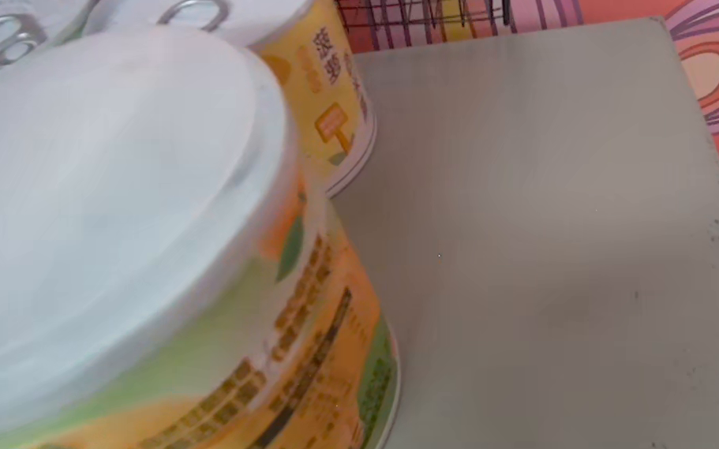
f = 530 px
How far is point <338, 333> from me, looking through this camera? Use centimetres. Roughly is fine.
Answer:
The depth is 11 centimetres.
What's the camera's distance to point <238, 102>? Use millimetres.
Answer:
95 millimetres from the camera.
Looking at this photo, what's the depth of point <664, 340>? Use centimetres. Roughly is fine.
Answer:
Depth: 13 centimetres.
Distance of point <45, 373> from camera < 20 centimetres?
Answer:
yes
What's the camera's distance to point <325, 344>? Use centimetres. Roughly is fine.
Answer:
Estimated at 11 centimetres.
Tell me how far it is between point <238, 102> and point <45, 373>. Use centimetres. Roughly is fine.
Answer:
That's roughly 4 centimetres.
